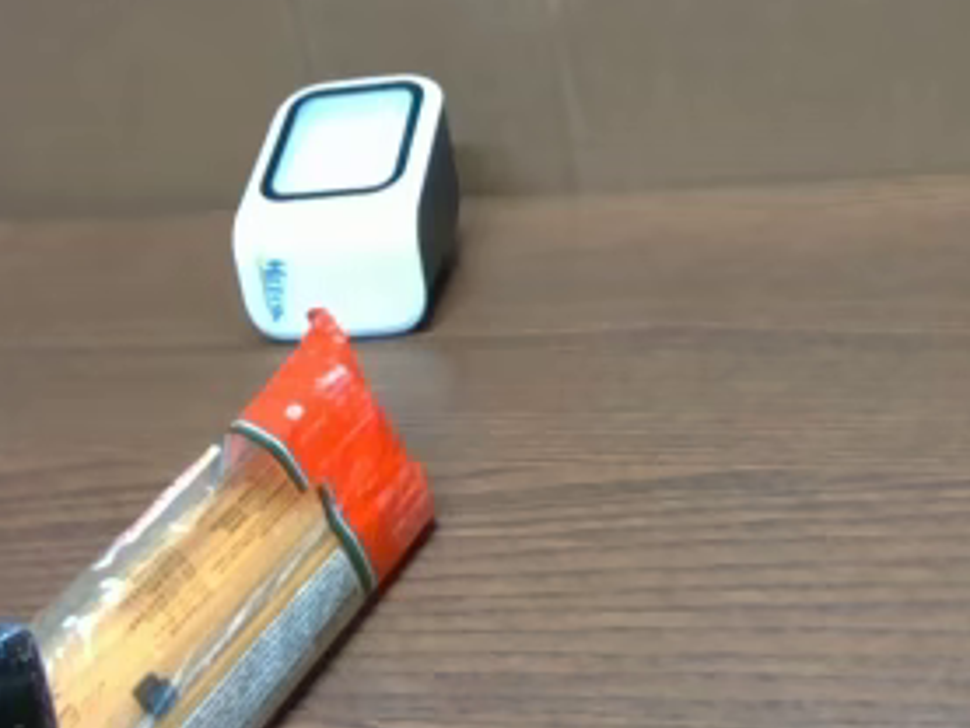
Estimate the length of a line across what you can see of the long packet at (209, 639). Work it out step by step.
Actual span: about 6.3 cm
Endpoints: (106, 554), (282, 699)
Span in pixels = sqrt((282 - 106)^2 + (699 - 554)^2) = 228 px
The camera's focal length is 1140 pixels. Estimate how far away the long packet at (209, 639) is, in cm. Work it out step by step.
Distance from the camera = focal length * actual span / span in pixels = 1140 * 6.3 / 228 = 31.5 cm
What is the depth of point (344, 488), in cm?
35.9
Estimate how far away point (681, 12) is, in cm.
60.8
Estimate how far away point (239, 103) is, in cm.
69.2
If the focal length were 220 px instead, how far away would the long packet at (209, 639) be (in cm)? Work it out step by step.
Distance from the camera = focal length * actual span / span in pixels = 220 * 6.3 / 228 = 6.1 cm
